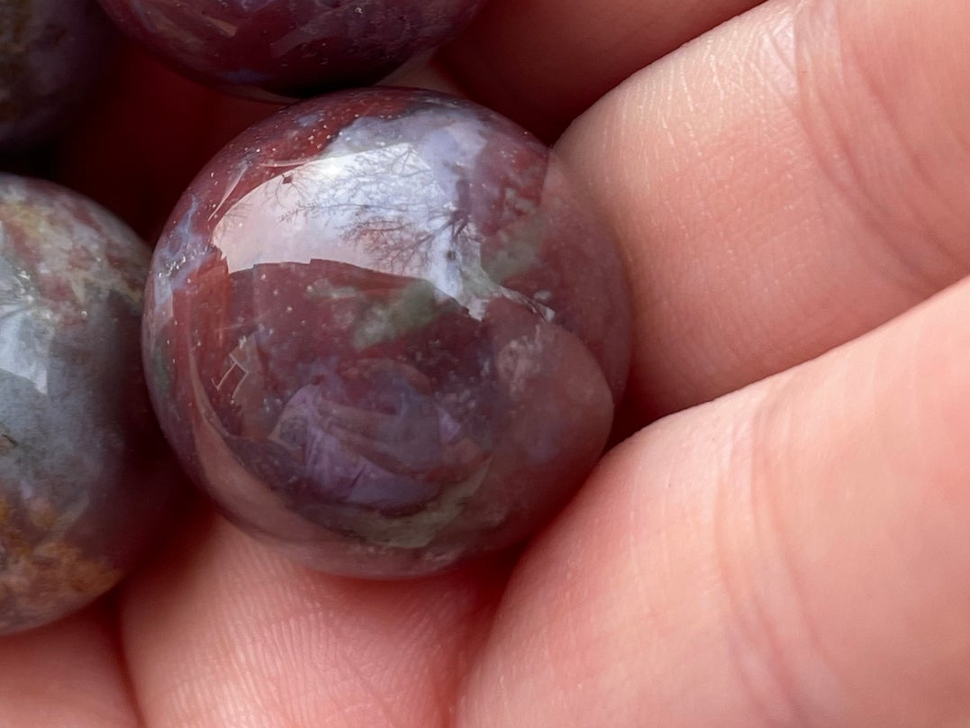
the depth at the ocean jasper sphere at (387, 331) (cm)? Depth: 10.8cm.
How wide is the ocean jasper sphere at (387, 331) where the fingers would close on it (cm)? 2.2cm or so.
